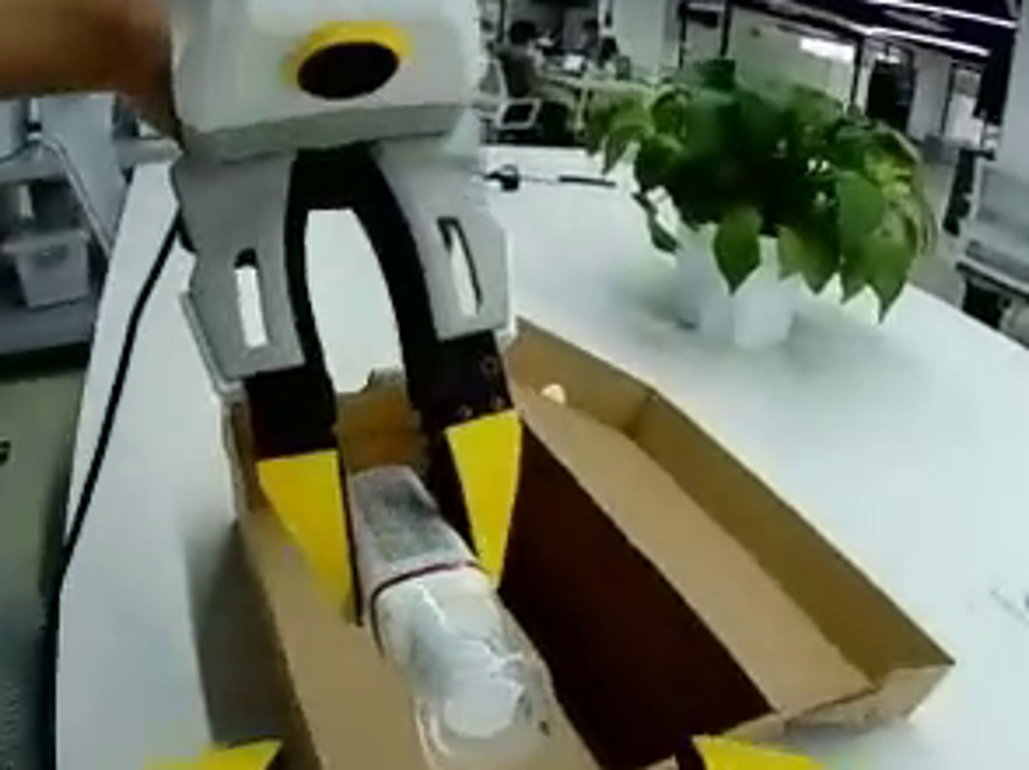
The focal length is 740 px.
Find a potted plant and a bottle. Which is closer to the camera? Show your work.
Potted plant: pixel (768, 197), depth ≈ 63.1 cm
Bottle: pixel (442, 635), depth ≈ 14.7 cm
Depths: 14.7 < 63.1
Closer: bottle
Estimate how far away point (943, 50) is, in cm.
455.2
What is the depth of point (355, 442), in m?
0.45
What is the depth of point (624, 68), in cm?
567.7
